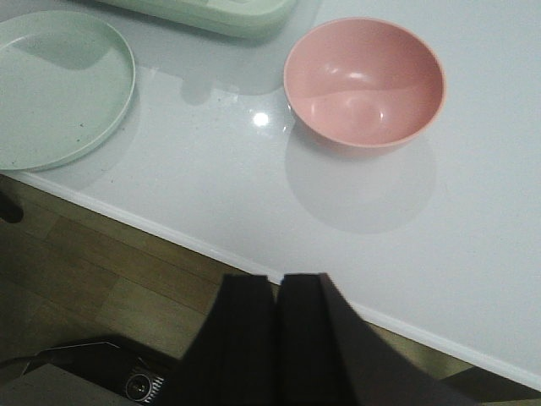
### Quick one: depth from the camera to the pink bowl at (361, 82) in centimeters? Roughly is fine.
40

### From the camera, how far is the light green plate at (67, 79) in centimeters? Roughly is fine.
41

